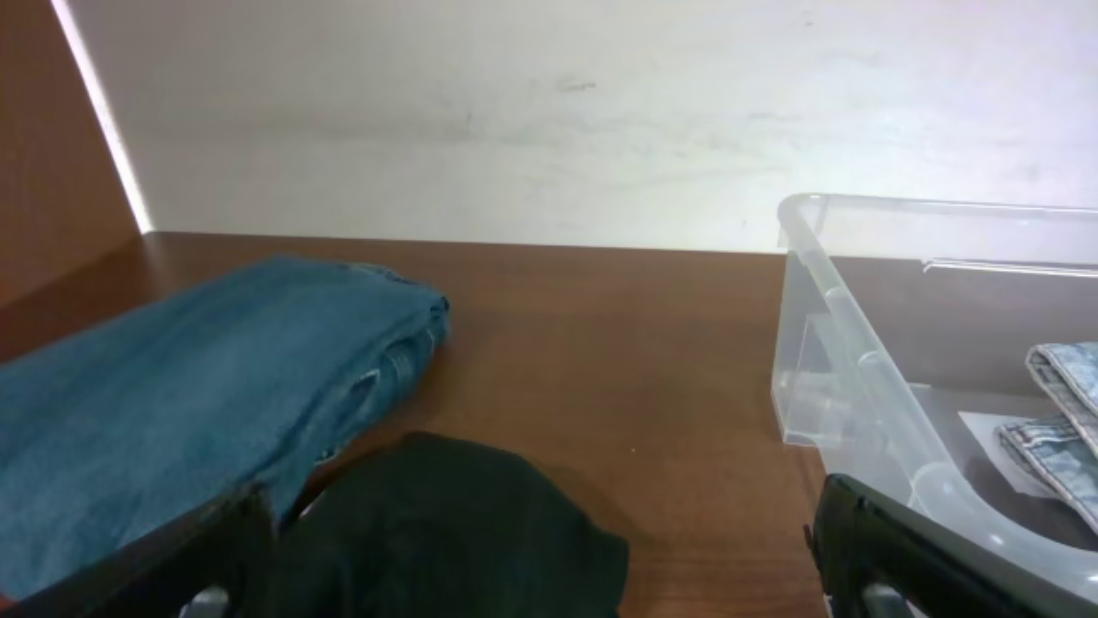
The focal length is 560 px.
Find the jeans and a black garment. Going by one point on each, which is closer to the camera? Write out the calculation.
Jeans: pixel (193, 402), depth ≈ 29.8 cm
Black garment: pixel (443, 533), depth ≈ 25.0 cm
Depths: 25.0 < 29.8
Closer to the camera: black garment
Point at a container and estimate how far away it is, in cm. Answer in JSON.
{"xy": [935, 284], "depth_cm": 38.1}
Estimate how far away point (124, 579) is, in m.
0.06
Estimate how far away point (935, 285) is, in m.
0.38
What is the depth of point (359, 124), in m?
0.59
